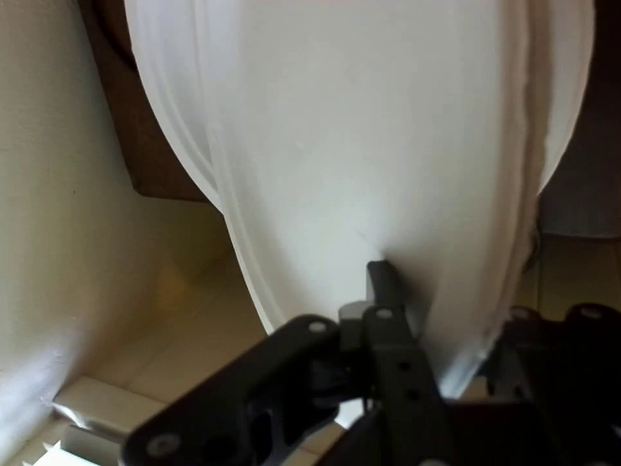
> How far off is the tilted plate seen at (345,162) from whoever took this picture? In cm, please.
Roughly 18.6cm.
> What's the depth to point (406,236)? In cm, please.
Roughly 15.5cm.
> Work out which of point (133,408) and point (243,431) is closer to the camera.
Point (243,431).
> Tell me how far into the scene point (478,311) sits, measured from the camera. In cm, please.
Roughly 12.0cm.
> What's the camera depth reading for point (551,184)? In cm, please.
Roughly 26.9cm.
